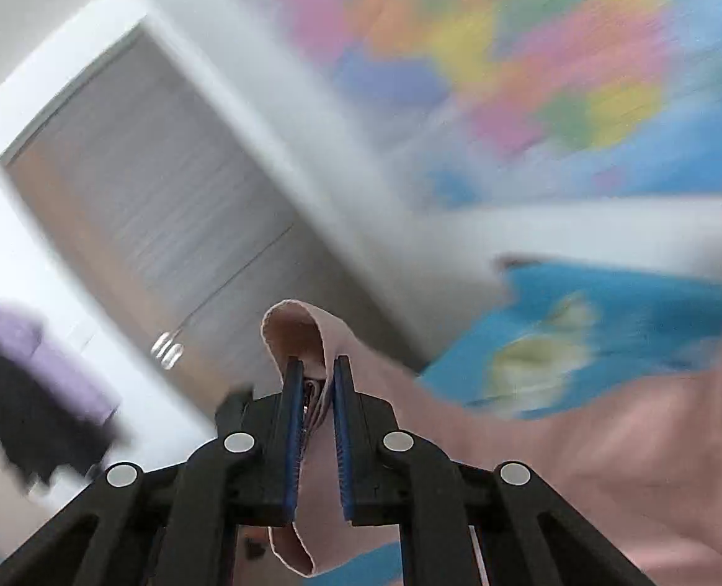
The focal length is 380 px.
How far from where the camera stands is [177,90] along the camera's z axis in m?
1.236

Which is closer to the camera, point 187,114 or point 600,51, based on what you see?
point 600,51

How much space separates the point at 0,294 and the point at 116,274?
644mm

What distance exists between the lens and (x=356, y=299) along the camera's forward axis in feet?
5.197

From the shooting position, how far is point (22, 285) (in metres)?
1.163

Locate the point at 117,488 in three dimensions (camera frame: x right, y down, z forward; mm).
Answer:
(-46, 40, 57)

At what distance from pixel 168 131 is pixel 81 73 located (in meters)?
0.522

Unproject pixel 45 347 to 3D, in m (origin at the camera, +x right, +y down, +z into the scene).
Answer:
(-1.348, 0.262, 1.224)

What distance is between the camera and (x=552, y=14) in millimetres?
212

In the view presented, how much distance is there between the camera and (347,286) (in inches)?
61.51

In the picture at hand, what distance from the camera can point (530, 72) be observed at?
11.21 inches

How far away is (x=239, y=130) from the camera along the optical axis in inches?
52.79

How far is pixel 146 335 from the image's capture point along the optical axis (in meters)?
1.376

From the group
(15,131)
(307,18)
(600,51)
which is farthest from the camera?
(15,131)

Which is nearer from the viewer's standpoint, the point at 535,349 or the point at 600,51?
the point at 600,51

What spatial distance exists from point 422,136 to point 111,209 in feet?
4.256

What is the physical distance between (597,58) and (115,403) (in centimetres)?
185.8
